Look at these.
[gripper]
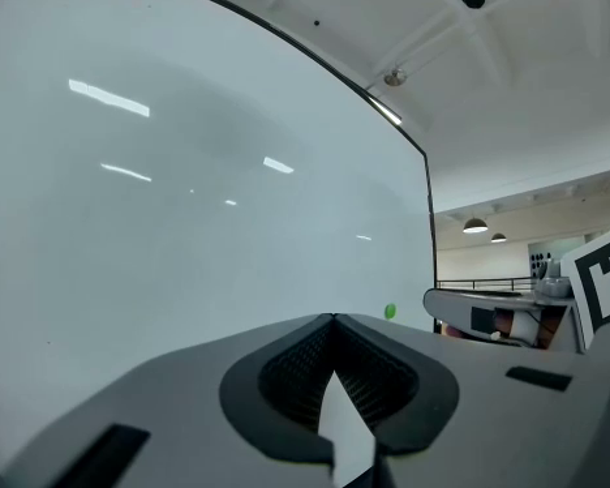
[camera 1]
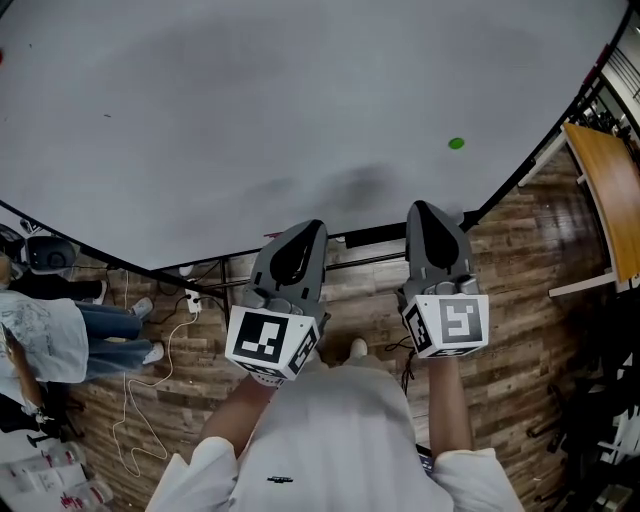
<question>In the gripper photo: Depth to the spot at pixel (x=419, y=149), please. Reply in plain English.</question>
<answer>I'd estimate 0.51 m.</answer>
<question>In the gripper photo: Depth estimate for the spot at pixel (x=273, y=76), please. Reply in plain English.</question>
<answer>That's 0.23 m.</answer>
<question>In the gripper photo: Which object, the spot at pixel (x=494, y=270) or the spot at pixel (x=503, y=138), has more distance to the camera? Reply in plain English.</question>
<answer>Looks like the spot at pixel (x=494, y=270).</answer>
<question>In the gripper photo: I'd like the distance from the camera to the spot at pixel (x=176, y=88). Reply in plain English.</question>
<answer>0.17 m or so.</answer>
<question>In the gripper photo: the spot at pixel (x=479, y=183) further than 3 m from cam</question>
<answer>No</answer>
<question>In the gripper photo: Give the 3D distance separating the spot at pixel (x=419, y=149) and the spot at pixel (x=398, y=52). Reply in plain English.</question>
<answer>About 2.04 m.</answer>
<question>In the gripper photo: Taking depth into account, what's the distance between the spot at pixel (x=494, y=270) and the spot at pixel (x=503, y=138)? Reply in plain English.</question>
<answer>~4.25 m</answer>
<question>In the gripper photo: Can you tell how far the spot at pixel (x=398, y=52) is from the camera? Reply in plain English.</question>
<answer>1.37 m from the camera.</answer>
